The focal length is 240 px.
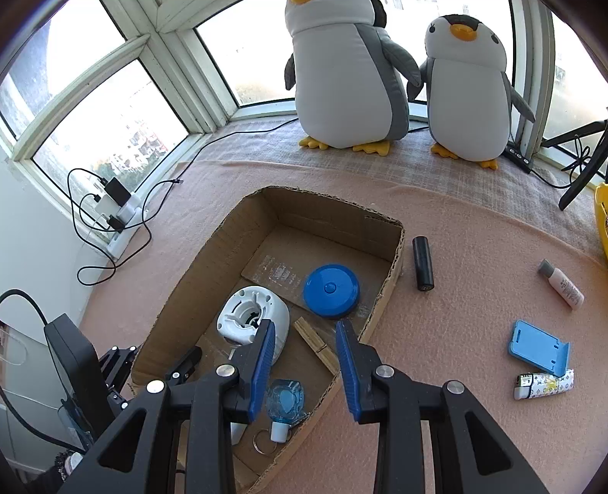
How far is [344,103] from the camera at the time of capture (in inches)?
11.12

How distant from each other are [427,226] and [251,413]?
24.1 cm

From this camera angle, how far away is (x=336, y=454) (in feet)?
0.462

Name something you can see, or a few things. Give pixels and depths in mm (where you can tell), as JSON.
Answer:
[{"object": "lighter", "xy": [542, 384]}, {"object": "white bottle", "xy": [563, 286]}, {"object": "black cylinder", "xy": [424, 263], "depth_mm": 199}, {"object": "cardboard box", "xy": [334, 213], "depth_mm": 218}, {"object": "blue phone stand", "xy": [538, 350]}, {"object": "round blue disc", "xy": [331, 290], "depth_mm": 203}]

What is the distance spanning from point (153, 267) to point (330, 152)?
34.6 cm

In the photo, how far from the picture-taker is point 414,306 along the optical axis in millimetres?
194

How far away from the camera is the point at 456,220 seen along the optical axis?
0.739ft

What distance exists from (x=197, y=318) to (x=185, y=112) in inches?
22.47

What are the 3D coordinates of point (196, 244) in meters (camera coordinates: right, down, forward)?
(-0.162, -0.005, 0.332)

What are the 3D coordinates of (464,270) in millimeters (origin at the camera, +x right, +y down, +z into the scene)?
(157, 20, 194)

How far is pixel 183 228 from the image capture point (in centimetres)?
36.9

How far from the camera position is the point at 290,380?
0.176m

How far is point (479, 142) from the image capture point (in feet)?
0.741

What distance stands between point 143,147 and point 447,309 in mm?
705

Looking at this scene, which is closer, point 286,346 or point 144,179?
point 286,346

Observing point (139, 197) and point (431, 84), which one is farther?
point (139, 197)

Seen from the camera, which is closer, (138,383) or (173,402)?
(173,402)

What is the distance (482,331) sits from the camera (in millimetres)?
158
